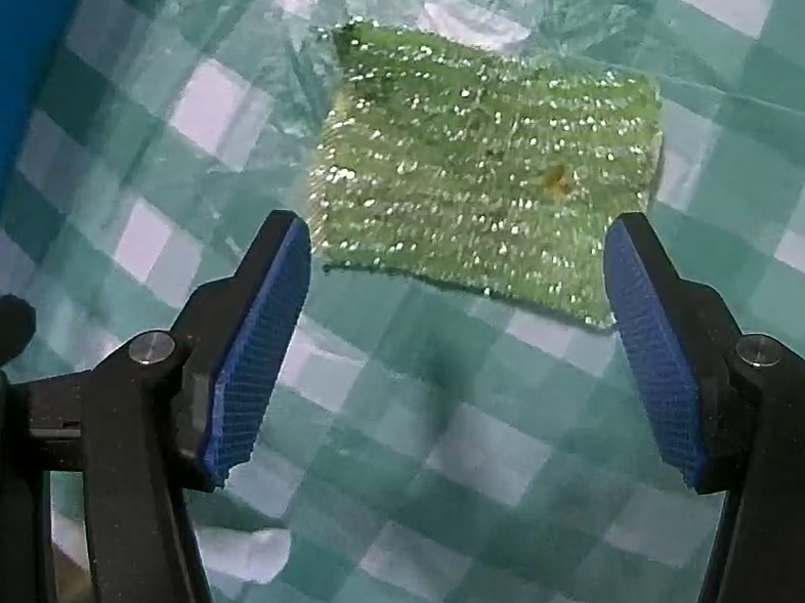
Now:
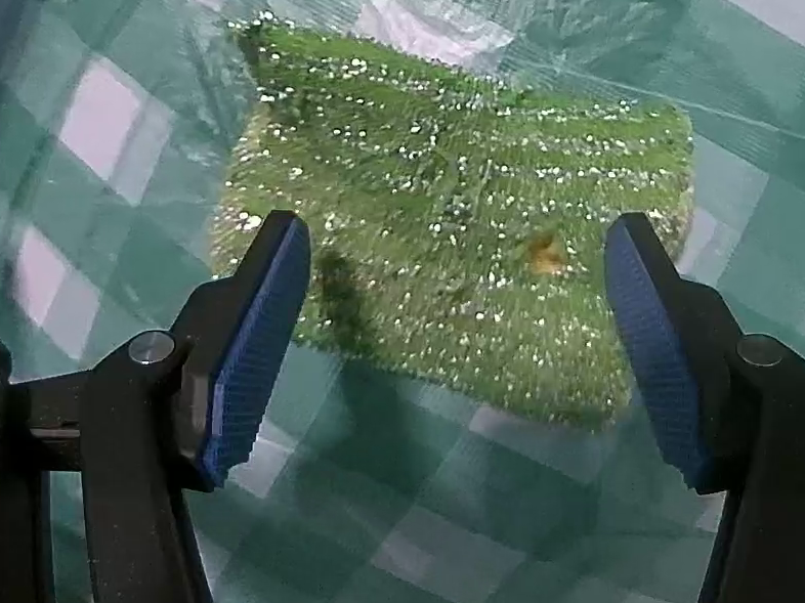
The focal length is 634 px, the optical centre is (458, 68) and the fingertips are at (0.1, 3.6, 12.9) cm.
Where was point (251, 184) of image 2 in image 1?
[339, 146]
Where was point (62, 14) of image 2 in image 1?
[172, 26]
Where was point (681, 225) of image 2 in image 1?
[654, 158]
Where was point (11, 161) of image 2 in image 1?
[123, 146]
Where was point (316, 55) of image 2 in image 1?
[395, 44]
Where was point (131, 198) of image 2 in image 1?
[235, 166]
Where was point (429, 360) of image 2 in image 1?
[477, 269]
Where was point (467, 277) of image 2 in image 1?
[503, 201]
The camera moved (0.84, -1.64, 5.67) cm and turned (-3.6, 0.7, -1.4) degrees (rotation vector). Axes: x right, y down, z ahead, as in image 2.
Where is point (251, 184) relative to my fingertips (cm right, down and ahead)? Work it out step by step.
Match in image 1: (339, 146)
Lens distortion: small
Corrected for the turn = (339, 146) rotated by (3.6, -0.7, 1.4) degrees = (330, 103)
Parallax in y = 103 − 184 = -81 px
Pixels from centre = 103 − 68 = 35 px
Depth = (focal length × move down − pixels from centre × move ahead) / parallax = (634 × (-1.64) − 35 × 5.67) / (-81) = (-1039.76 − 198.45) / (-81) = -1238.21 / (-81) = 15.3 cm
Right of the camera ≈ -5.2 cm
Down from the camera ≈ 3.0 cm
Offset = (right, down, depth) − fingertips = (-5.2, 3.0, 15.3) − (0.1, 3.6, 12.9) = (-5.3, -0.6, 2.4) cm
Would the fingertips close on that exact spot? no
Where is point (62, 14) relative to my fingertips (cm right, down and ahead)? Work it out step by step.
Match in image 1: (172, 26)
Lens distortion: too large to triangulate
Depth by eye ≈ 16.2 cm
Right of the camera ≈ -11.8 cm
Down from the camera ≈ -1.6 cm
Offset = (right, down, depth) − fingertips = (-11.8, -1.6, 16.2) − (0.1, 3.6, 12.9) = (-11.9, -5.2, 3.3) cm
Would the fingertips close on that exact spot? no
